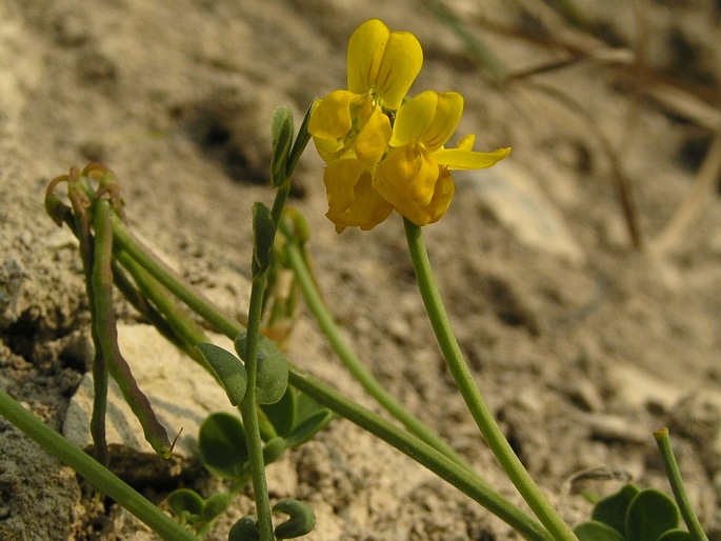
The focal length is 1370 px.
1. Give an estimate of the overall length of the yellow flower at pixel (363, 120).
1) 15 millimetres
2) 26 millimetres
1)
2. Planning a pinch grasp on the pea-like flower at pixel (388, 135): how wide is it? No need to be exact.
14 millimetres
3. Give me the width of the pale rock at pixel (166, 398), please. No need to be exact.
14 millimetres
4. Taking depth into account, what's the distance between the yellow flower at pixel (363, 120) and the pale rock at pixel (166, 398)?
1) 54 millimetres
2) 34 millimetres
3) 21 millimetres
2)
